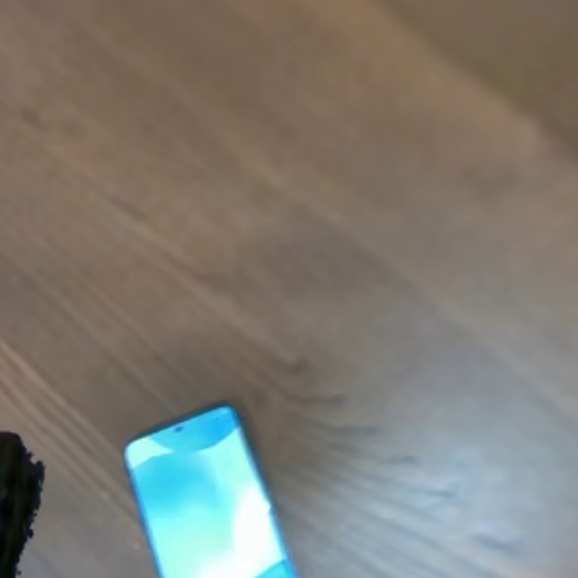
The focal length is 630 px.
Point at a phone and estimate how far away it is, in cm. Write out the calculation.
Pixel: (204, 499)
Opposite edges: (148, 537), (268, 496)
Size in the image = sqrt((268 - 148)**2 + (537 - 496)**2) = 127 px
Physical size ~ 7.5 cm
Distance = focal length * physical size / size in the image = 630 * 7.5 / 127 = 37.2 cm
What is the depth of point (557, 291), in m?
0.449
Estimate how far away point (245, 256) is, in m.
0.442
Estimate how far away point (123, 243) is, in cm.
43.9
